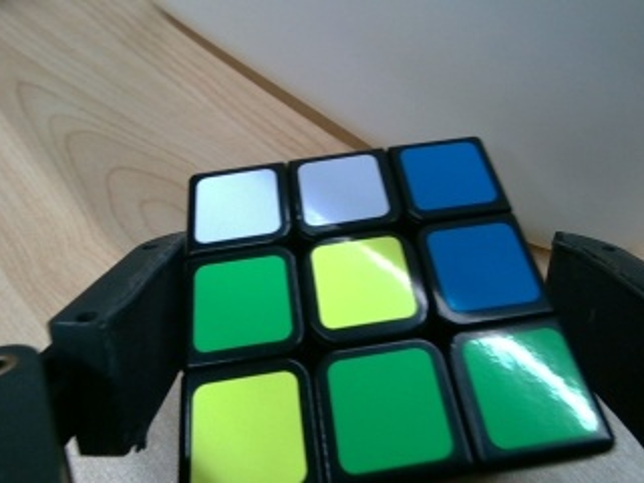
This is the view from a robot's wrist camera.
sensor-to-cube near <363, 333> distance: 2.3 inches
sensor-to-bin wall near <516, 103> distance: 3.8 inches
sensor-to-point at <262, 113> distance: 6.8 inches
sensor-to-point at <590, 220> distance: 4.2 inches
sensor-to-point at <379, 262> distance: 2.5 inches
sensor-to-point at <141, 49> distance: 7.9 inches
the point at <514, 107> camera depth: 3.9 inches
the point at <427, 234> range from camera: 2.6 inches
